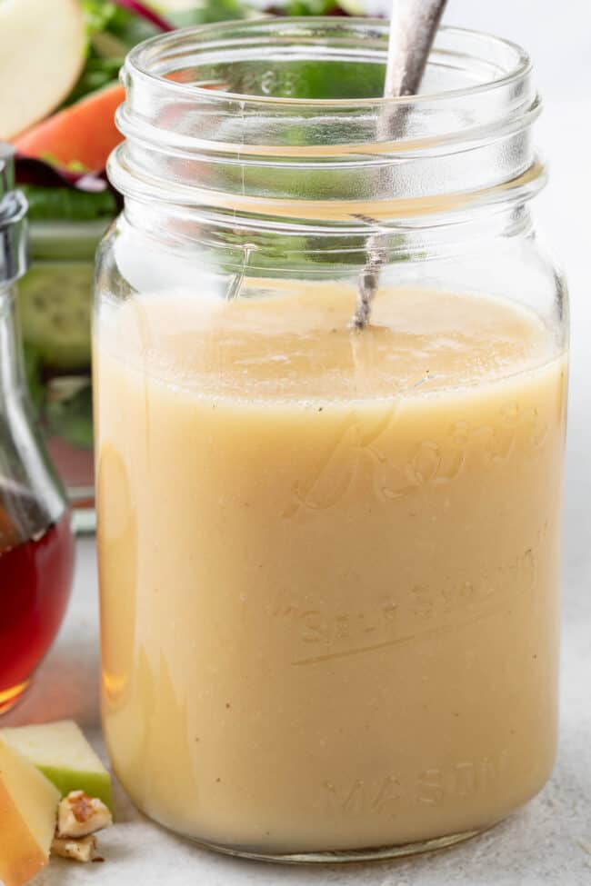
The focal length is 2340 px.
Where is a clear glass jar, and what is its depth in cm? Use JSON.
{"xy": [329, 444], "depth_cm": 38.3}
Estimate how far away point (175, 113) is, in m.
0.390
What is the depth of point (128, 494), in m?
0.408
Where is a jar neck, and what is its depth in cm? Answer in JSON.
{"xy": [320, 138], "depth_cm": 37.7}
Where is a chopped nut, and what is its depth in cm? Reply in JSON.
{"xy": [82, 815], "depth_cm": 41.4}
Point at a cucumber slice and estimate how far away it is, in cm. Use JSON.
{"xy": [57, 313], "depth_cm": 54.5}
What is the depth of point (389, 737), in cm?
39.9
